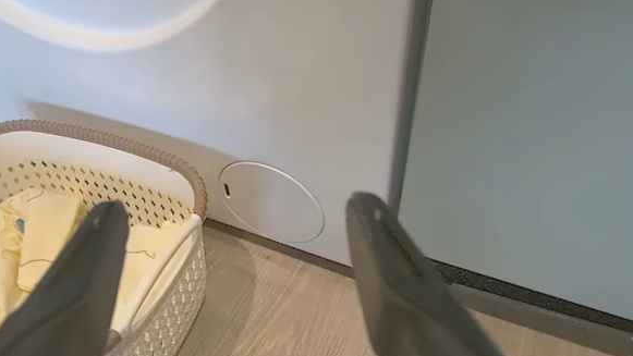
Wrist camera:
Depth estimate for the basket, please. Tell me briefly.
From the lens, the basket is about 51.6 cm away.
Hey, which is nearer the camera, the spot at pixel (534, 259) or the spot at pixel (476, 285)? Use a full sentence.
In the comparison between the spot at pixel (534, 259) and the spot at pixel (476, 285), the closer to the camera is the spot at pixel (534, 259).
